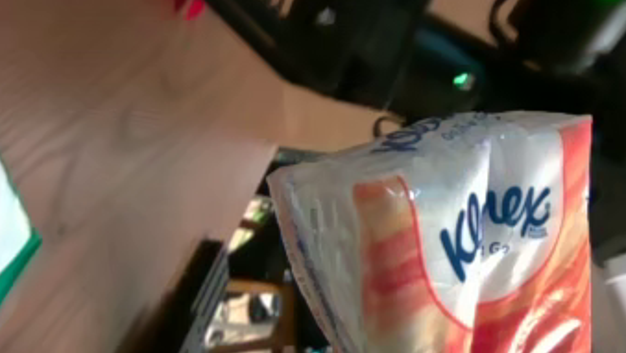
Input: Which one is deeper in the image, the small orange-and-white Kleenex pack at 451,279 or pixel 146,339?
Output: Pixel 146,339 is the more distant one.
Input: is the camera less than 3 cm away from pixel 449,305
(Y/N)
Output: N.
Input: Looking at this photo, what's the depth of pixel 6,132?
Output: About 32.5 cm.
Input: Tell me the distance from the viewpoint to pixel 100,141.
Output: Estimated at 41.6 cm.
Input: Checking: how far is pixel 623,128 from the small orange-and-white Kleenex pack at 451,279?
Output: Estimated: 25.6 cm.
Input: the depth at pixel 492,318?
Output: The depth is 9.9 cm.
